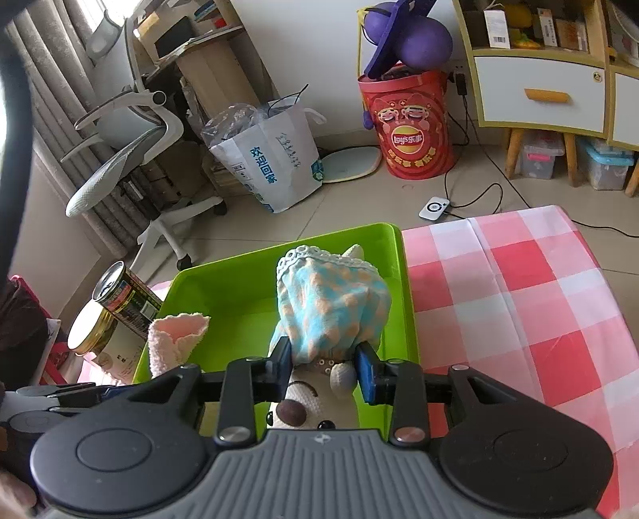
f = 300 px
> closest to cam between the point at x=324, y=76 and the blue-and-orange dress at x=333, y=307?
the blue-and-orange dress at x=333, y=307
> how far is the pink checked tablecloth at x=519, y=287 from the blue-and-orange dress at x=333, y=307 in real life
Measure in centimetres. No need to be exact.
about 21 centimetres
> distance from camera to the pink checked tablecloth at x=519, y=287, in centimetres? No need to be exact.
about 23 centimetres
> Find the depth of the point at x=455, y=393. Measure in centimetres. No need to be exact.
about 8 centimetres
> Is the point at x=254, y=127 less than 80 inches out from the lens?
yes
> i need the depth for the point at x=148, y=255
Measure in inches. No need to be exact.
about 45 inches
